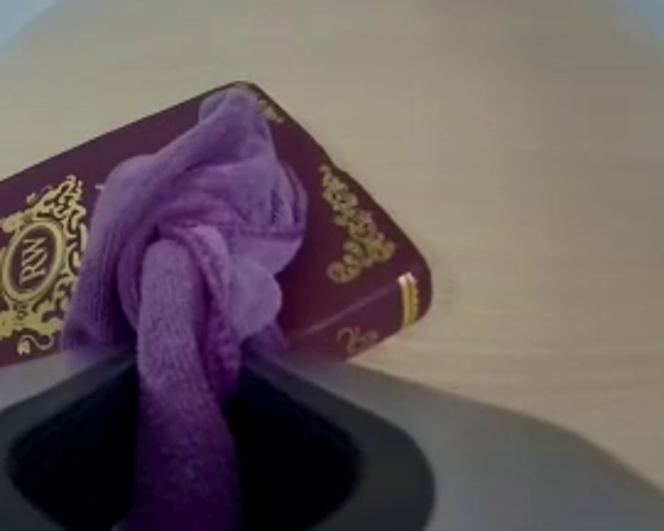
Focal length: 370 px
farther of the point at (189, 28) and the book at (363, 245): point at (189, 28)
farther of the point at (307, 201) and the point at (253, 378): point at (307, 201)
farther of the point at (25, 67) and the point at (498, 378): point at (25, 67)
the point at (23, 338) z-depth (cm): 11.2
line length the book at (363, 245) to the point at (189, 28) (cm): 39.7
